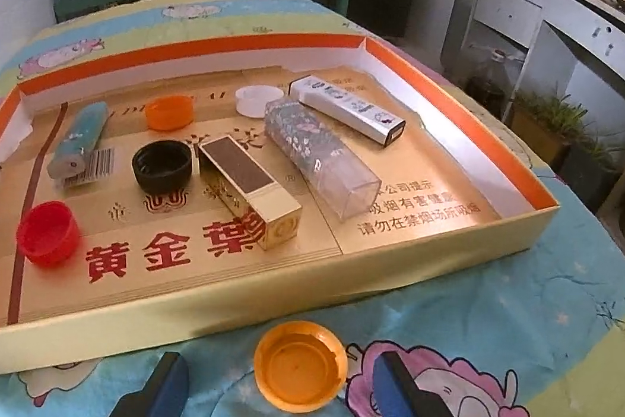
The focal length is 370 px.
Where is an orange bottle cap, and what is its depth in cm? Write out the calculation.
Position in the image: (301, 375)
Edges: (253, 367), (347, 367)
Span in the image = 347 − 253 = 94 px
Physical span ≈ 3.1 cm
Depth = focal length × physical span ÷ span in the image = 370 × 3.1 ÷ 94 = 12.2 cm
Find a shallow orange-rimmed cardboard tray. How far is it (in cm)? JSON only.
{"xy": [228, 306], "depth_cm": 11.5}
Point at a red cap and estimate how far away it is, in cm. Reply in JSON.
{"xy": [47, 232], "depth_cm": 14.8}
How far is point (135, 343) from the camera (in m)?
0.117
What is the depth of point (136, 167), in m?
0.164
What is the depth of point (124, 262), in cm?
14.6
